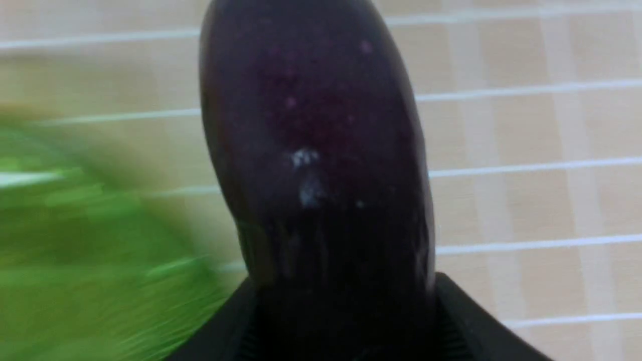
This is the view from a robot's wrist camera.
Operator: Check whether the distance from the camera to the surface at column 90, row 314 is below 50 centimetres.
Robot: Yes
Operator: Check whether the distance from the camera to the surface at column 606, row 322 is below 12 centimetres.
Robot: No
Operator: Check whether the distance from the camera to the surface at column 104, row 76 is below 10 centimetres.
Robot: No
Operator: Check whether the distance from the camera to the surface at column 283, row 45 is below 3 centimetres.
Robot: No
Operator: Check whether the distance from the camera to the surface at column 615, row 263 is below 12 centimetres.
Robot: No
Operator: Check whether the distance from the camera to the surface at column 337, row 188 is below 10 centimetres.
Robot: Yes
